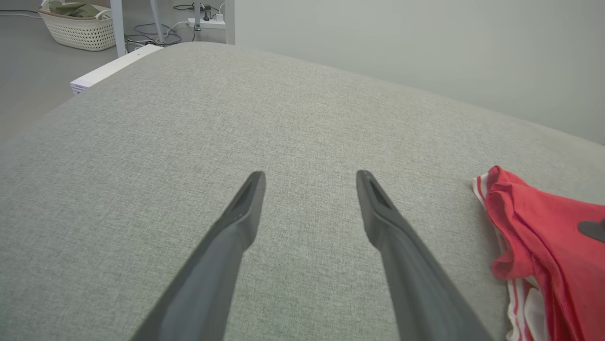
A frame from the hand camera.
point 346,14 distance from lens (mm)	598
line length point 346,14 to point 153,36 (mm)	1274
point 315,263 distance from viewpoint (mm)	178
point 369,289 camera depth (mm)	174
point-to-point distance point 315,263–point 293,165 (mm)	97
point 341,285 distance to camera (mm)	172
point 254,26 range from camera (mm)	677
